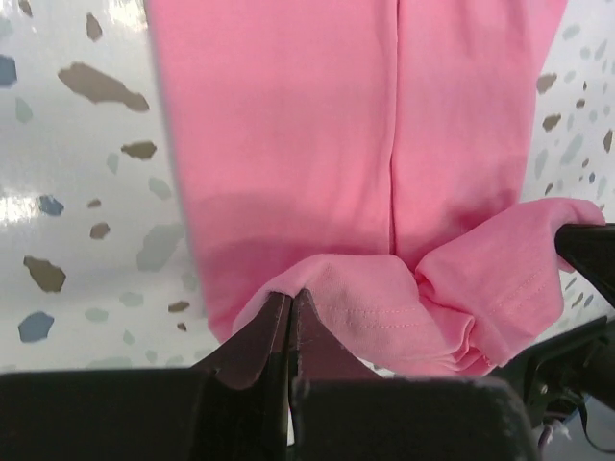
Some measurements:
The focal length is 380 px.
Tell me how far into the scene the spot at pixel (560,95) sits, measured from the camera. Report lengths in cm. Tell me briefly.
26.2 centimeters from the camera.

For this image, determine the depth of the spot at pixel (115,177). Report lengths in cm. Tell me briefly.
Depth: 15.7 centimeters.

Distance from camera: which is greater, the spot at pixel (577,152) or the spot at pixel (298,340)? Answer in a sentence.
That's the spot at pixel (577,152).

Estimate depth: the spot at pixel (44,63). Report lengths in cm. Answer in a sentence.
The camera is 13.4 centimeters from the spot at pixel (44,63).

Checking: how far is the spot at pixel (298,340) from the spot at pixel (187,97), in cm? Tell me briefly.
About 11.8 centimeters apart.

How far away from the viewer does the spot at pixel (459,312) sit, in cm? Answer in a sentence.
The camera is 18.4 centimeters from the spot at pixel (459,312).

